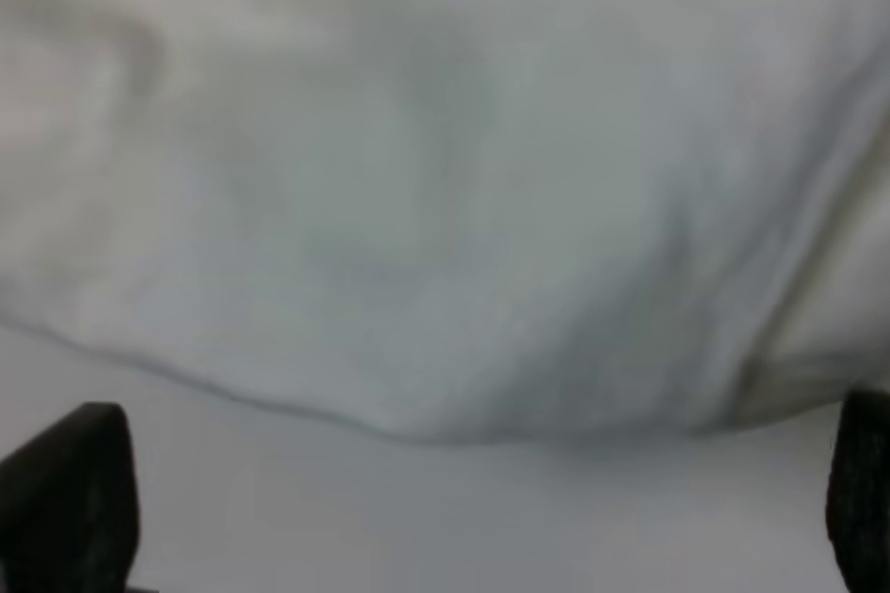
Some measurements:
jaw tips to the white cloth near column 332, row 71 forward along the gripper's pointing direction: 0.065m
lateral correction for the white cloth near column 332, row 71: left: 0.025m
